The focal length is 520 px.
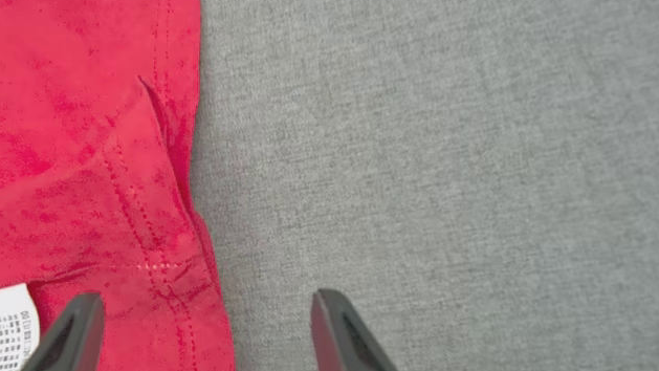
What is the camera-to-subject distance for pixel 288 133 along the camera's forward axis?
0.18 metres

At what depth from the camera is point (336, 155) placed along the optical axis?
0.577 ft

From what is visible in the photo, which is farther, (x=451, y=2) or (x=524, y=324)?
(x=451, y=2)

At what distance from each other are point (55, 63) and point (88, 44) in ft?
0.05

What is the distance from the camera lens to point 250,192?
17.3 centimetres

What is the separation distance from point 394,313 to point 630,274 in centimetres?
6.2

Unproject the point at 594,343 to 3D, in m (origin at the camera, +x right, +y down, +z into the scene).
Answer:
(0.070, 0.043, 0.154)

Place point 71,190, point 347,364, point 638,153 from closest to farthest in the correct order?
1. point 347,364
2. point 71,190
3. point 638,153

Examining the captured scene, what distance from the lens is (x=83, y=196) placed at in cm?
14.8

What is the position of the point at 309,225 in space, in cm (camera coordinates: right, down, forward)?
(-0.7, 1.3, 16.9)

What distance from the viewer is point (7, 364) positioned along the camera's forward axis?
137 millimetres

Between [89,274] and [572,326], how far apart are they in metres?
0.14

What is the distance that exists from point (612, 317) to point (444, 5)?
0.11 m

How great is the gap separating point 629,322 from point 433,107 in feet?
0.27

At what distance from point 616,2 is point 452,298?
10.5 cm

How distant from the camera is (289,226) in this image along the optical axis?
16.9 centimetres

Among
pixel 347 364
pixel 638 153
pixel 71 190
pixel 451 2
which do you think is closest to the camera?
pixel 347 364

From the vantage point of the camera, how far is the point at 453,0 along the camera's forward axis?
194 millimetres

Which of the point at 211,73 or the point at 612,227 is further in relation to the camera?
the point at 211,73

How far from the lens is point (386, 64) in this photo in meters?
0.19

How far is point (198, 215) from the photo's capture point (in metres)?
0.17

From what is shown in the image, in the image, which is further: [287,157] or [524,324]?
[287,157]

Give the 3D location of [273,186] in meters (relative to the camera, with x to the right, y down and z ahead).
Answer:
(-0.019, 0.000, 0.174)
